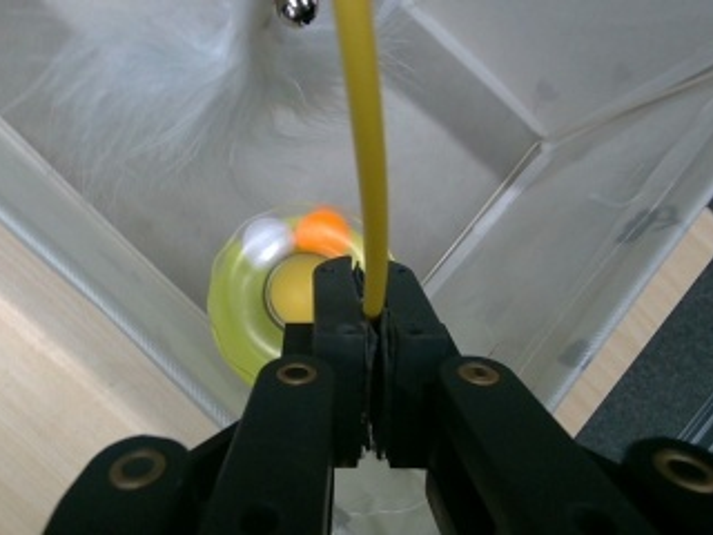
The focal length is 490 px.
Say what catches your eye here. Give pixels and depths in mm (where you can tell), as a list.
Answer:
- orange ball (324,235)
- small silver bell (297,12)
- white ball (264,237)
- white feather tuft (168,101): 335 mm
- round yellow-green ring toy (275,297)

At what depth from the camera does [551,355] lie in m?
0.179

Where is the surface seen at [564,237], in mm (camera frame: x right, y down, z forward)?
(101, -15, 244)

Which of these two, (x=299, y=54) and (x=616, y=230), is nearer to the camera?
(x=616, y=230)

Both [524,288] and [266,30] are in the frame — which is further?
[266,30]

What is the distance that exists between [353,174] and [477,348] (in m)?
0.172

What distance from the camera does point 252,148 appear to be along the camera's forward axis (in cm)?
34.3

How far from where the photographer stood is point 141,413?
32.2cm

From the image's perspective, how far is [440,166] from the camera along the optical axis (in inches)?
14.36

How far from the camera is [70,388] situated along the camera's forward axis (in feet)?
1.033

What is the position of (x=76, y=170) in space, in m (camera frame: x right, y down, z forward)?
(-0.196, -0.068, 0.323)

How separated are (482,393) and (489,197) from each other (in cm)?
31.8

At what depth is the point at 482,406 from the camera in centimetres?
6.7

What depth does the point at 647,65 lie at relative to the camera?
275 millimetres

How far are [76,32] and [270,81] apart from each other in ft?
0.465

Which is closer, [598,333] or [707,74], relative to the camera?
[598,333]

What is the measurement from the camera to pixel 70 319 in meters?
0.317

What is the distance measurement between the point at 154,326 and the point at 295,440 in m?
0.115
